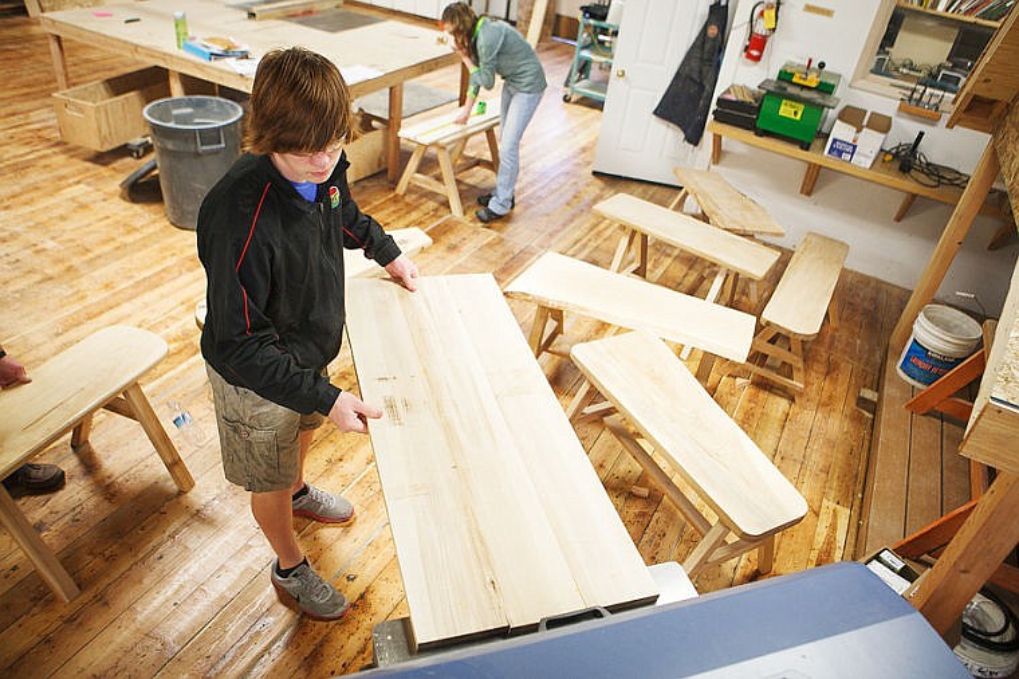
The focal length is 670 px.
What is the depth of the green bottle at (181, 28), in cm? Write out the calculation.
Opposite edges: (179, 12), (184, 49)
True size ≈ 21.3 cm
Size in the image = sqrt((184 - 179)^2 + (49 - 12)^2) = 37 px
Depth = focal length * true size / size in the image = 670 * 21.3 / 37 = 385.7 cm
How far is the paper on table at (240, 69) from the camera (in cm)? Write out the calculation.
Opposite edges: (224, 59), (256, 71)
True size ≈ 18.7 cm
Size in the image = sqrt((256 - 224)^2 + (71 - 59)^2) = 34 px
Depth = focal length * true size / size in the image = 670 * 18.7 / 34 = 368.5 cm
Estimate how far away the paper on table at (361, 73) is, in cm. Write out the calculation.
Opposite edges: (342, 76), (383, 73)
True size ≈ 24.1 cm
Size in the image = sqrt((383 - 342)^2 + (76 - 73)^2) = 41 px
Depth = focal length * true size / size in the image = 670 * 24.1 / 41 = 393.8 cm
